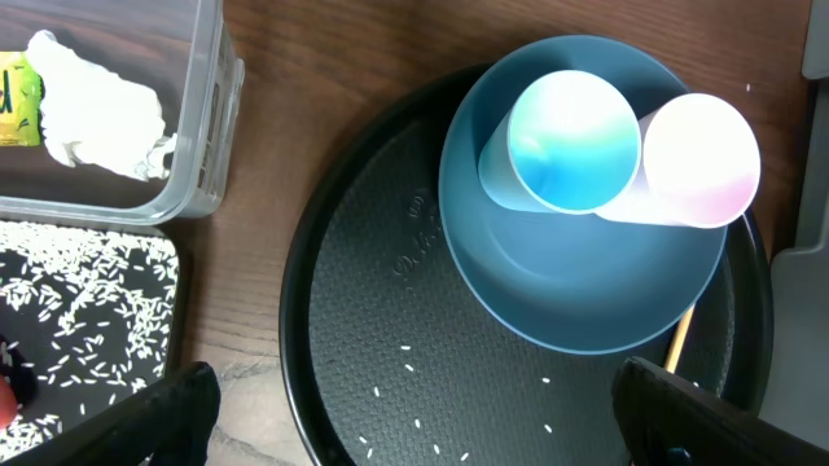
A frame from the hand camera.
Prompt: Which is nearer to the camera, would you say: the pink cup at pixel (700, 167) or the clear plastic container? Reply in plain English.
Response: Should be the pink cup.

